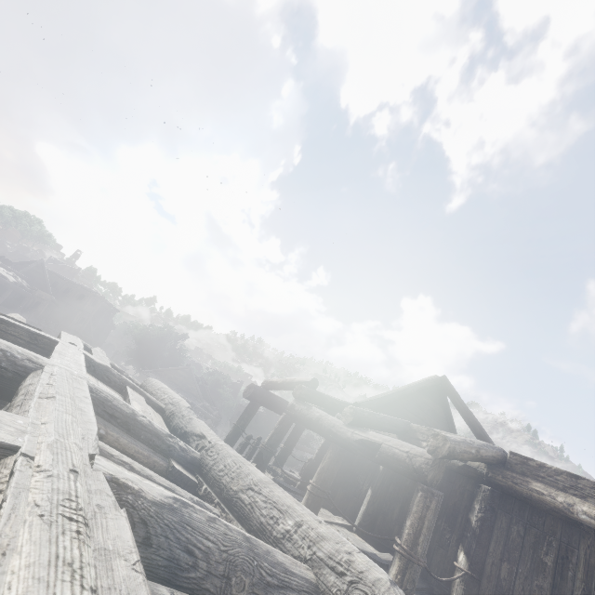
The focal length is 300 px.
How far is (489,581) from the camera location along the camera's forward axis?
5.46 meters

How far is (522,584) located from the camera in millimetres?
5172

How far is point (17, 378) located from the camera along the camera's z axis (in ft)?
8.68

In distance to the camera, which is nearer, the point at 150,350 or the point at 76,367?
the point at 76,367

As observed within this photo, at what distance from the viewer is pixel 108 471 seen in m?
1.40

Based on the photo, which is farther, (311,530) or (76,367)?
(76,367)

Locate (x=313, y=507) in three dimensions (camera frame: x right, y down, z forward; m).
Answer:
(0.35, 4.50, 6.38)

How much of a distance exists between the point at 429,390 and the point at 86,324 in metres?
50.8

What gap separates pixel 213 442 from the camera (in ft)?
13.3

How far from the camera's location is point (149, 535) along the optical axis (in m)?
1.40

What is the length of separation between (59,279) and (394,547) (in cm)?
5248

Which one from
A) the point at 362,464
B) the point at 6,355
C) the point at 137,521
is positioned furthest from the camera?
the point at 362,464

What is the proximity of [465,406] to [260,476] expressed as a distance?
12263 millimetres

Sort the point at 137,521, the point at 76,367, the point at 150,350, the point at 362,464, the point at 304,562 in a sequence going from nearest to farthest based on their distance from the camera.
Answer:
the point at 137,521 < the point at 304,562 < the point at 76,367 < the point at 362,464 < the point at 150,350

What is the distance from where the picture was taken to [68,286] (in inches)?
1662

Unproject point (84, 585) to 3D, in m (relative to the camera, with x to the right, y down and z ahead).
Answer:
(-0.51, 0.69, 0.71)

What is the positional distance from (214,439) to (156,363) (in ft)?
167

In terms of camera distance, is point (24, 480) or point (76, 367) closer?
point (24, 480)

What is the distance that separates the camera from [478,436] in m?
12.1

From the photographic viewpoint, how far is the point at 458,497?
6500 mm

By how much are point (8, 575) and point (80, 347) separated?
18.6 ft

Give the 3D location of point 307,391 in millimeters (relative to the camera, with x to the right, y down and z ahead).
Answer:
(294, 2842, 8961)

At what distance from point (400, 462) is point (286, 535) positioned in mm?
3823
